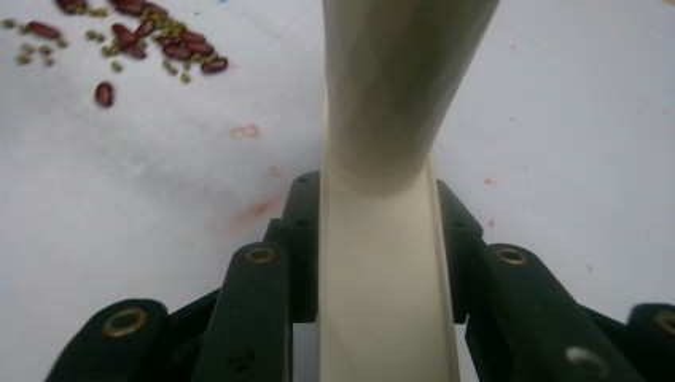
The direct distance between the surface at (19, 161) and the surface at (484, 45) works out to 11.3 inches.
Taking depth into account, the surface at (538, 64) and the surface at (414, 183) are 9.1 inches apart.
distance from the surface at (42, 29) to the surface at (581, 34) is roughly 14.8 inches
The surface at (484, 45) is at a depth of 10.0 inches.
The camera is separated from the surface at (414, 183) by 3.5 inches.
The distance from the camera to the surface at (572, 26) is 11.2 inches.
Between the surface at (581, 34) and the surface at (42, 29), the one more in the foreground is the surface at (42, 29).
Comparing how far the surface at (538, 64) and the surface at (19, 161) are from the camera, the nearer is the surface at (19, 161).
